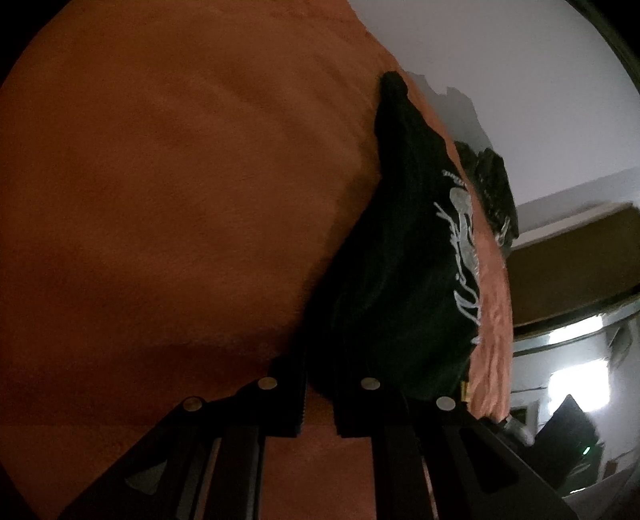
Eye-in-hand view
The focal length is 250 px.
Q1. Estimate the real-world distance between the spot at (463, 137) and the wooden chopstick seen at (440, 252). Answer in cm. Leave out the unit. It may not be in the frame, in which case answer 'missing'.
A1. missing

Q2. Range to the spot at (353, 143)? Answer in cm. Leave out the unit.
A2. 21

Q3. Locate a dark crumpled garment and estimate the distance from the camera (cm). It may not be in the frame, in which case answer 'missing'.
A3. (492, 187), 76 cm

Q4. In this picture, how far from the camera is the orange bedspread seen at (180, 199)? Answer in cm. Leave out the unit. It may not be in the frame, in which case answer 'missing'.
A4. 9

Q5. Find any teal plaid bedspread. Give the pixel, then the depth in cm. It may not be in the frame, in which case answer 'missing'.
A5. missing

